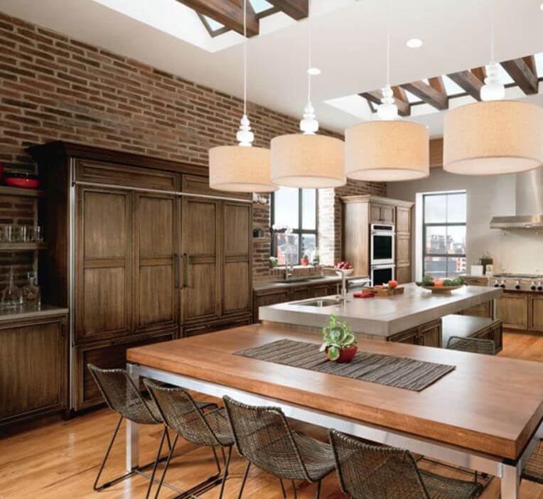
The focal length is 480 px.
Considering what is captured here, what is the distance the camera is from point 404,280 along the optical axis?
9.09 metres

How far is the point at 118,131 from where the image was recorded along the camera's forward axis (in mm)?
4738

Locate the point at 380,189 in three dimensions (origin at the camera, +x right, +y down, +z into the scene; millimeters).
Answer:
(2176, -1198, 9547)

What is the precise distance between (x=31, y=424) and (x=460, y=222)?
7.81 metres

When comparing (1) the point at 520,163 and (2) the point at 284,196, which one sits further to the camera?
(2) the point at 284,196

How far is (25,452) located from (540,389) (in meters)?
3.18

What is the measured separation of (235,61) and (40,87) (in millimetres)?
1888

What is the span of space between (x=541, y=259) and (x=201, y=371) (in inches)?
290

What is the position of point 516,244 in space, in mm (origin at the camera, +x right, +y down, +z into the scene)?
(4189, -91, 8188)

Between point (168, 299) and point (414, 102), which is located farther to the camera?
point (414, 102)

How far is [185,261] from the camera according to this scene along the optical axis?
4.64 m

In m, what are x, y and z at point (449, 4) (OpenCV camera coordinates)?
(1.38, -1.89, 3.70)

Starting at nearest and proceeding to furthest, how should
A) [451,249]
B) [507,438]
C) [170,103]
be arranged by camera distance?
[507,438]
[170,103]
[451,249]

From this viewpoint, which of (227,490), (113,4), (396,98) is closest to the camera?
(227,490)

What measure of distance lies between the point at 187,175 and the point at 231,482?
9.33ft

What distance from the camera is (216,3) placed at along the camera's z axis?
397cm

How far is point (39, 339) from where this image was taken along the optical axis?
361 centimetres

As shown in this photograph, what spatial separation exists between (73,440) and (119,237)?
5.33ft

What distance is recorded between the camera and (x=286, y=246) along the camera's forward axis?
24.3 ft

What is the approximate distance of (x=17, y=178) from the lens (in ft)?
12.5

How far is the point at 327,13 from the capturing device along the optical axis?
387 centimetres

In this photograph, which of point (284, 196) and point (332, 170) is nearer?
point (332, 170)

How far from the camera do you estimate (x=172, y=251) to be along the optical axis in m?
4.55
